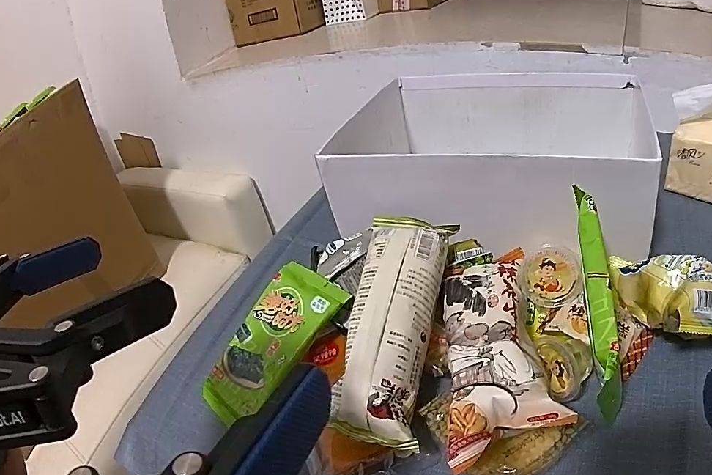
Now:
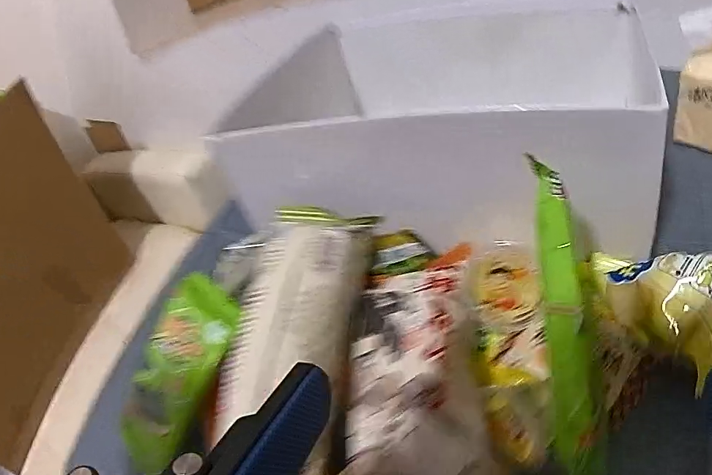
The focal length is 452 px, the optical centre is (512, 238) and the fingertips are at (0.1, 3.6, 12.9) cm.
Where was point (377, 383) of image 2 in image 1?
[466, 331]
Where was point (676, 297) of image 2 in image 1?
[666, 282]
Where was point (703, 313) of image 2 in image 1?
[682, 289]
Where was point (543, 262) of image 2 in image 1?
[583, 253]
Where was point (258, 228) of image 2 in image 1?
[341, 234]
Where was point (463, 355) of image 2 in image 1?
[521, 319]
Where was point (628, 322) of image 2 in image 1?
[631, 302]
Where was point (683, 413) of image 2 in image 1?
[671, 365]
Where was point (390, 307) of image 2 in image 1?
[473, 284]
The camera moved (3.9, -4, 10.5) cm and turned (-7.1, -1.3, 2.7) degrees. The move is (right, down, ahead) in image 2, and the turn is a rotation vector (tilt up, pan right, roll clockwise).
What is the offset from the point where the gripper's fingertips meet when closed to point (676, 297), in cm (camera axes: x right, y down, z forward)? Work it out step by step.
Same point in image 1: (666, 282)
Lens distortion: small
Corrected for the turn = (666, 282) rotated by (7.1, 1.3, -2.7) degrees = (678, 218)
Shift in y = 218 - 297 = -79 px
Pixels from centre = 218 - 238 = -20 px
Depth = (focal length * move down - pixels from centre * move ahead) / shift = (452 * (-4) - (-20) * 10.5) / (-79) = (-1808 - (-210)) / (-79) = -1598 / (-79) = 20.2 cm
Right of the camera: about 7.8 cm
Down from the camera: about 2.8 cm
Offset = (right, down, depth) - fingertips = (7.8, 2.8, 20.2) - (0.1, 3.6, 12.9) = (7.7, -0.8, 7.3) cm
If I closed now, would that point be between the fingertips? no
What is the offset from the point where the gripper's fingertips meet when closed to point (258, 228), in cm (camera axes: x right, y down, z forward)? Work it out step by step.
Same point in image 1: (341, 234)
Lens distortion: too large to triangulate
Estimated depth: about 30.5 cm
Right of the camera: about -19.4 cm
Down from the camera: about -0.8 cm
Offset = (right, down, depth) - fingertips = (-19.4, -0.8, 30.5) - (0.1, 3.6, 12.9) = (-19.5, -4.4, 17.6) cm
If I closed now, would that point be between the fingertips? no
